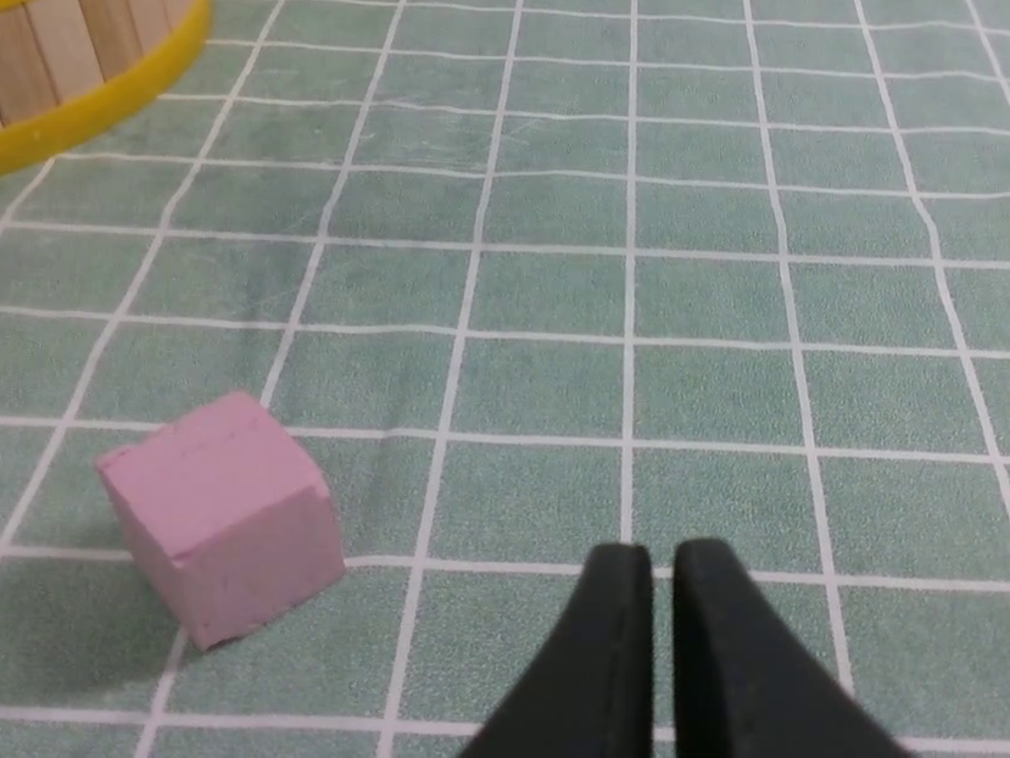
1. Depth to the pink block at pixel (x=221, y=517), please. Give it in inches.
Approx. 9 inches
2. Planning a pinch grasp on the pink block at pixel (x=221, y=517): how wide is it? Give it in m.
Approx. 0.04 meters
